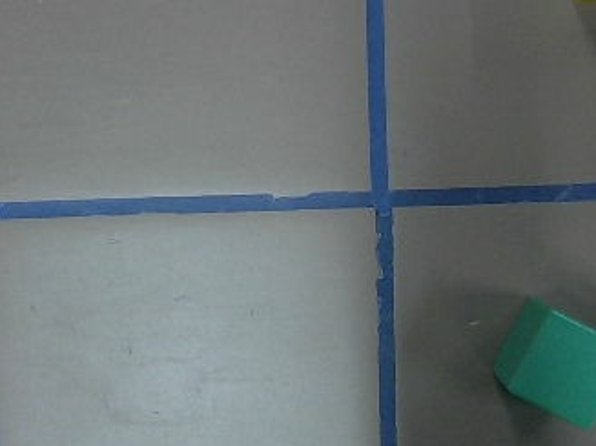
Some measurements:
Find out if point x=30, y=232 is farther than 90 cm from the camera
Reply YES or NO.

NO

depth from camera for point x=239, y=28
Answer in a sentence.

Point x=239, y=28 is at a depth of 49 cm.

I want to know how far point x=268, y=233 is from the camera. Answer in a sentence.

In this image, the depth of point x=268, y=233 is roughly 49 cm.

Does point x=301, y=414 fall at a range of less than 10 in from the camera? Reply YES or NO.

NO

